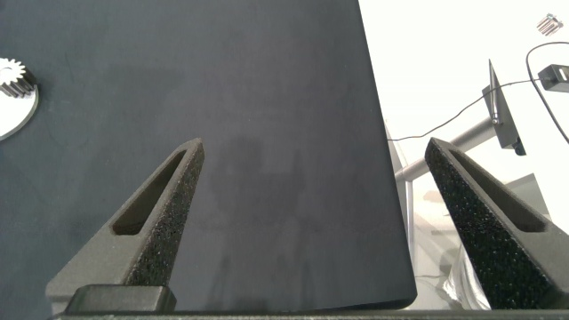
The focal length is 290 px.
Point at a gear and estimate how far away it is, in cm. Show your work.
Location: (16, 76)
Edge pixels: (17, 61), (17, 97)
Size in pixels = 97 - 61 = 36 px
Physical size: about 4.6 cm
Distance from the camera = focal length * physical size / size in pixels = 290 * 4.6 / 36 = 37.1 cm
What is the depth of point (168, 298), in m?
0.063
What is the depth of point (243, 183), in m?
0.407
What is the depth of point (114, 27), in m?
0.463
